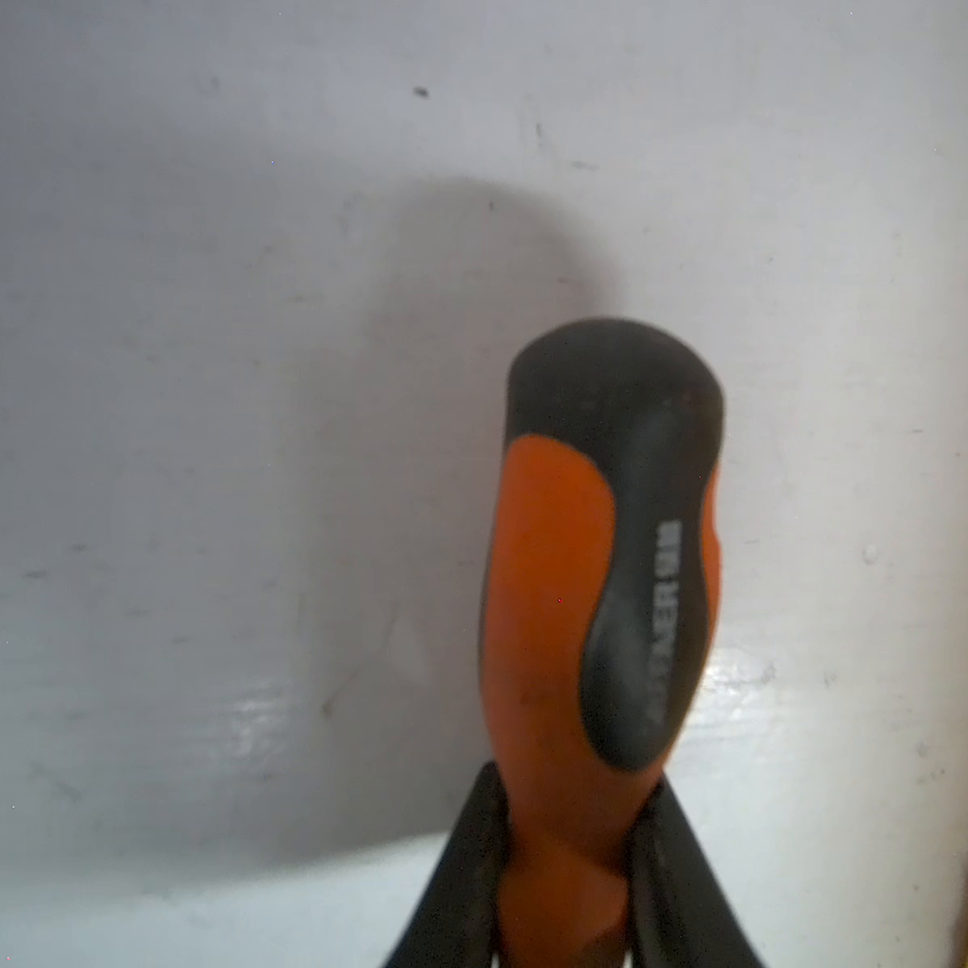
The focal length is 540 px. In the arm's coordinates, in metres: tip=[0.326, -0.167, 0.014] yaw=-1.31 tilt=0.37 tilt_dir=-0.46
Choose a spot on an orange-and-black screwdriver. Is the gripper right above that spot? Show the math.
Orange-and-black screwdriver: pixel (523, 885)
Spot straight below the gripper: (565, 781)
Gap right in the image ≈ -0.011 m
Gap up in the image ≈ 0.005 m (measured parallel to the ground, though from here the point appears below the landing spot)
Image right, in the arm's axes = (cos(yaw), sin(yaw)) = (cos(-1.31), sin(-1.31)) = (0.258, -0.966)
Image up, in the arm's axes = (-sin(yaw), cos(yaw)) = (0.966, 0.258)
Move = gap right * image right + gap up * image up = -0.011 * (0.258, -0.966) + 0.005 * (0.966, 0.258) = (0.002, 0.012) m
Target = tip + move = (0.326, -0.167) + (0.002, 0.012) = (0.328, -0.155) m
Length of the move = sqrt(0.002^2 + 0.012^2) = 0.012 m
Lined up (within 0.02 m)? 0.012 < 0.02, so yes
